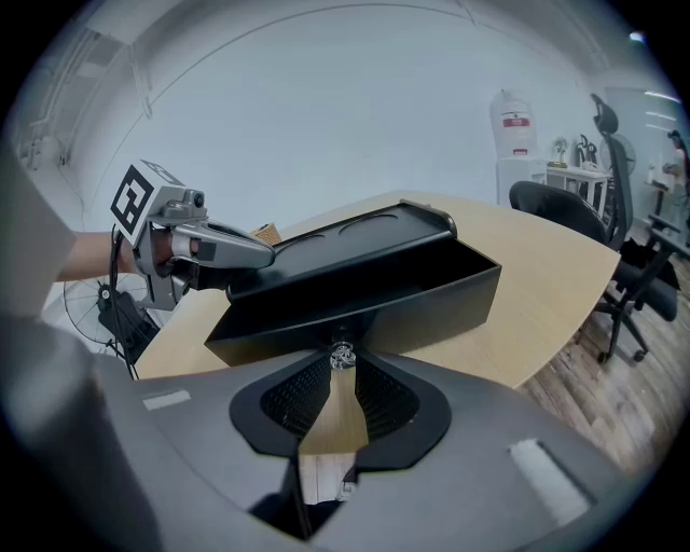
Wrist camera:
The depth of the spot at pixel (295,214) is 90.9 centimetres.
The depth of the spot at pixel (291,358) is 8.4 centimetres.
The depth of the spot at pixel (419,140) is 77.1 centimetres.
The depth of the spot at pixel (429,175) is 87.5 centimetres.
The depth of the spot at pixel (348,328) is 11.4 centimetres.
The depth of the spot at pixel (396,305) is 10.7 centimetres.
